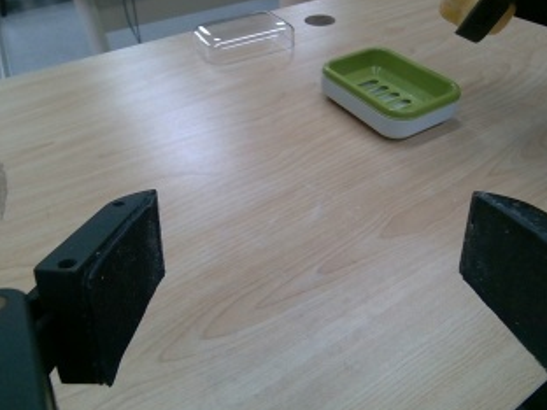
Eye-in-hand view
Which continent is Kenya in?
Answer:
Kenya is in Africa.
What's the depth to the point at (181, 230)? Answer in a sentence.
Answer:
The point at (181, 230) sits 30.5 centimeters from the camera.
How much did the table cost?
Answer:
I can't tell the table's price from the photo.
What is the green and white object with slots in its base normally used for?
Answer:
Holding a bar of soap.
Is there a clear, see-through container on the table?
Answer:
Yes, there is.
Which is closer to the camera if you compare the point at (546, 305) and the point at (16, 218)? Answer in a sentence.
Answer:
For the point at (546, 305) versus the point at (16, 218), closer to the camera is the point at (546, 305).
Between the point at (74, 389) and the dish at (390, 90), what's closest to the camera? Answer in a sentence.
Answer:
Between the point at (74, 389) and the dish at (390, 90), the one more in the foreground is the point at (74, 389).
